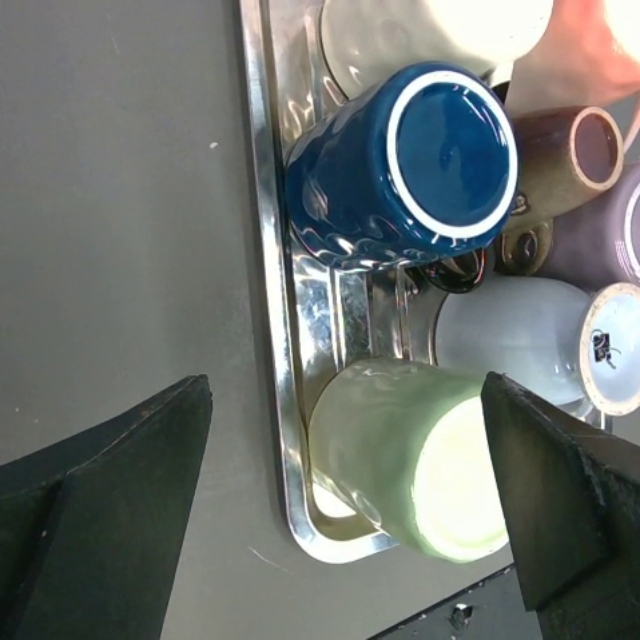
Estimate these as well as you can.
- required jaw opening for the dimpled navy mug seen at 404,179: 7.6 centimeters
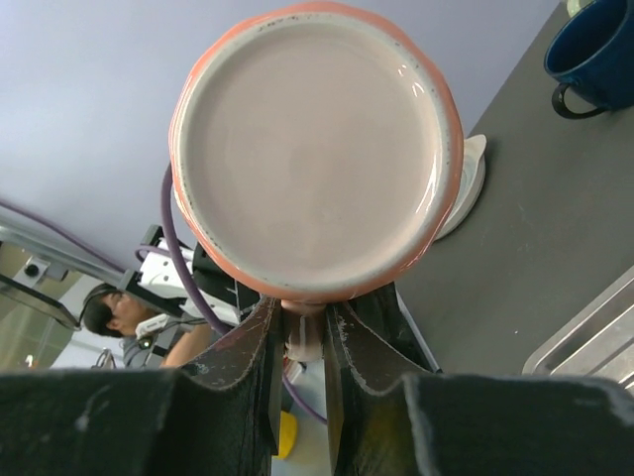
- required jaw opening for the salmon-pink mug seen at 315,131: 7.4 centimeters
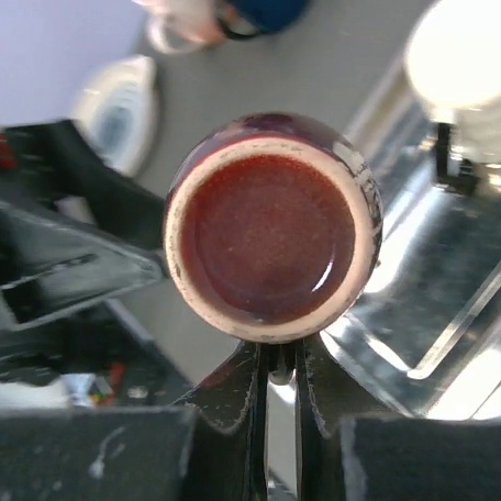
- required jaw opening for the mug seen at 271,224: 4.3 centimeters
